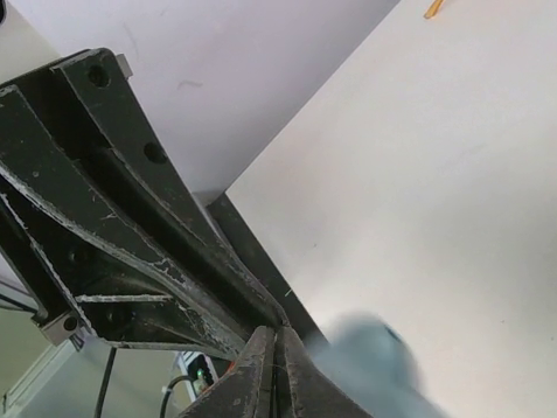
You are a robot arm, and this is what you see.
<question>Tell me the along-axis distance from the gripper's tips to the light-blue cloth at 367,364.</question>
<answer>Around 5.3 inches.</answer>
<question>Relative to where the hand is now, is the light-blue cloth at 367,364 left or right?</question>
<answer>Right.</answer>
